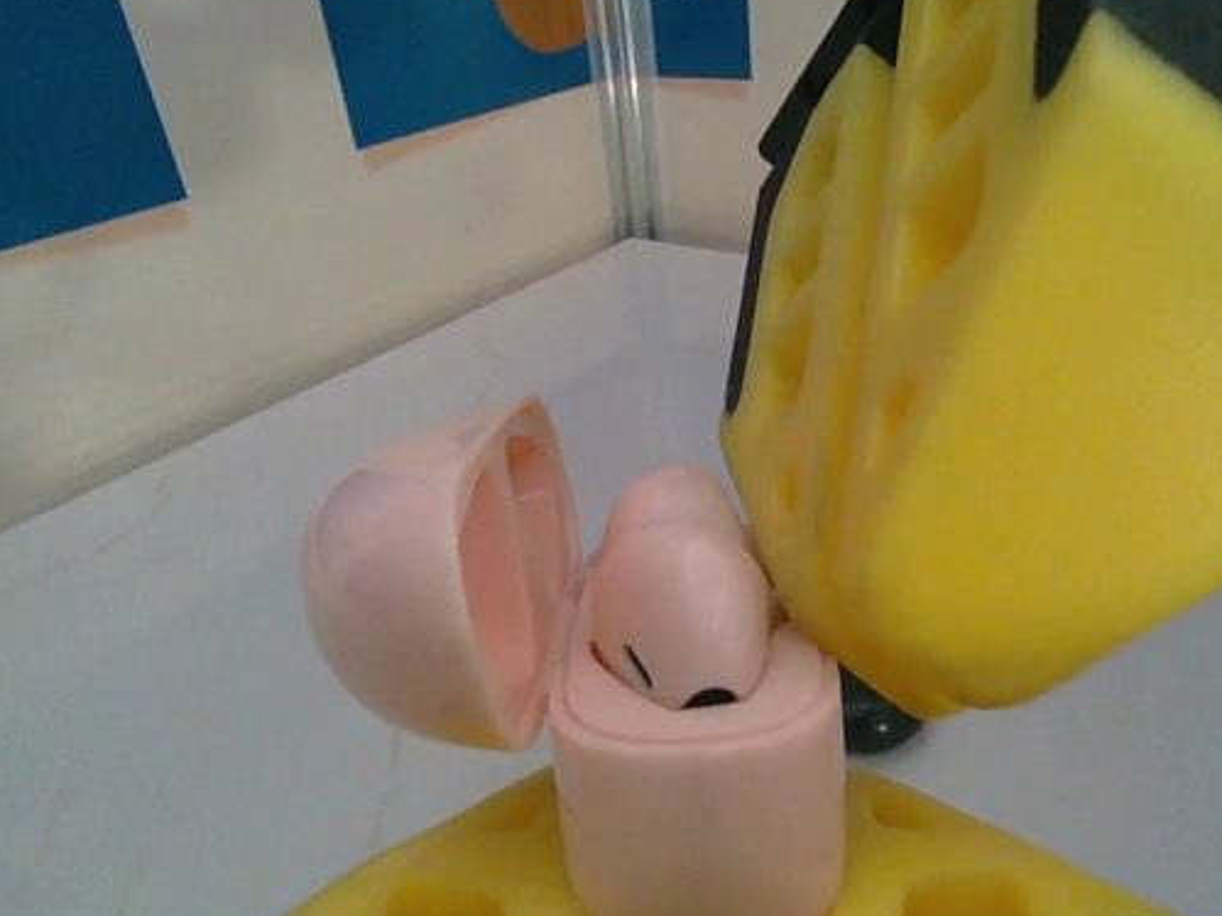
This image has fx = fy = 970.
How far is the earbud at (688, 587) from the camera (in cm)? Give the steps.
Real size ≈ 1.3 cm
Endpoints: (591, 587), (770, 587)
Apparent size = 770 - 591 = 179 px
Distance = focal length × real size / apparent size = 970 × 1.3 / 179 = 7.0 cm
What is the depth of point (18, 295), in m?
0.510
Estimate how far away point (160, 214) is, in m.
0.561
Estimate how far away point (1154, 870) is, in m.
0.282
